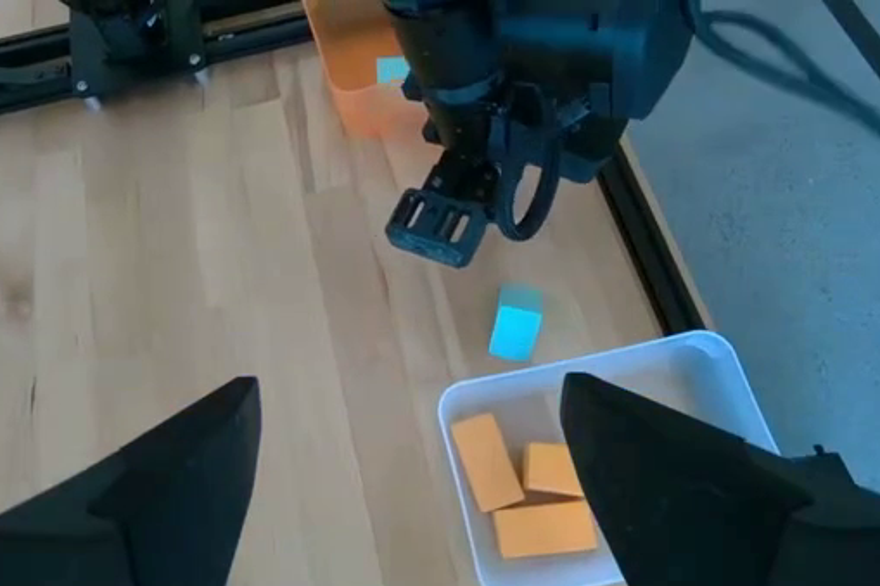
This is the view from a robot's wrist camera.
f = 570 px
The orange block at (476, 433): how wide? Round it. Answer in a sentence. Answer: I'd put it at 1 inch.
